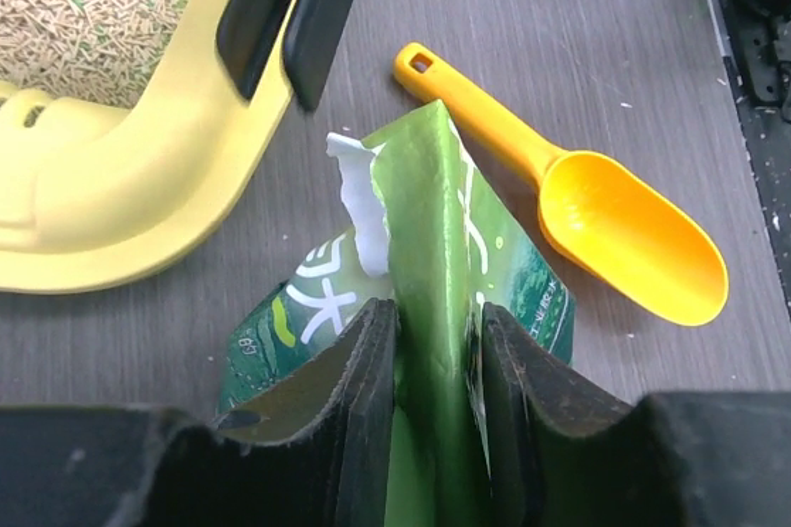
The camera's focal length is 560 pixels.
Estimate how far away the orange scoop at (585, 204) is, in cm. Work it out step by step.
True span ≈ 22.4 cm
Opposite edges: (397, 79), (725, 298)
Apparent span = √((725 − 397)² + (298 − 79)²) = 394 px
Depth = focal length × true span / apparent span = 560 × 22.4 / 394 = 31.8 cm
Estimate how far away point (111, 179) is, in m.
0.181
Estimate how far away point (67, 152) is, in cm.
18.0
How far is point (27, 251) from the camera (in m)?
0.181
